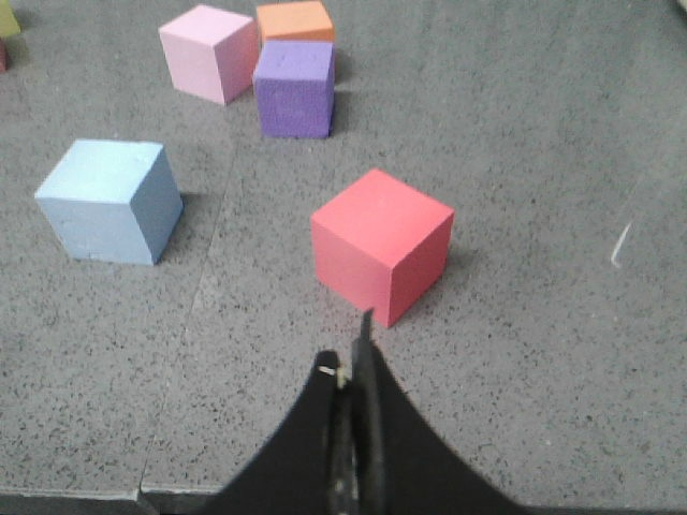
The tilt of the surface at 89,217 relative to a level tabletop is 89°.
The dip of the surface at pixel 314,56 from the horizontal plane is 2°.
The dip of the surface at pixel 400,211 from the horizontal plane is 1°.
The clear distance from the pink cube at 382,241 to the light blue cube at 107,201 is 10.9cm.
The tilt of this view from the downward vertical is 41°.
